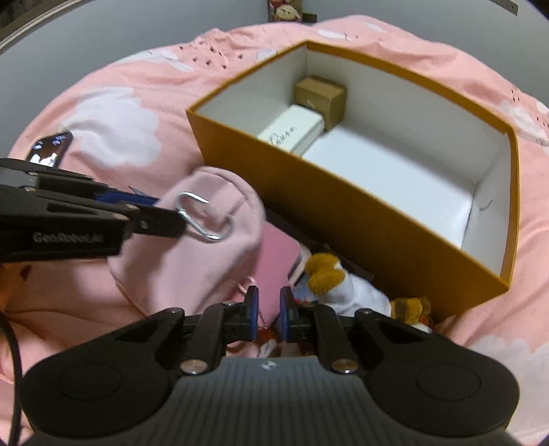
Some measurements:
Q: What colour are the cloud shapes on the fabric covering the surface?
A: The cloud shapes are white.
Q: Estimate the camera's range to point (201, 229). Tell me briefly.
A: Close to 6.5in.
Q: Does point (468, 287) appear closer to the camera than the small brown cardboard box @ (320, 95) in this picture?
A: Yes
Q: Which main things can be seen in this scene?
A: In view are a large open box with a small brown box and a white box inside, a pink cloud-patterned cloth, a white and yellow plush-like item, a soft pink item and black robot grippers.
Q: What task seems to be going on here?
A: Packing items into a box.
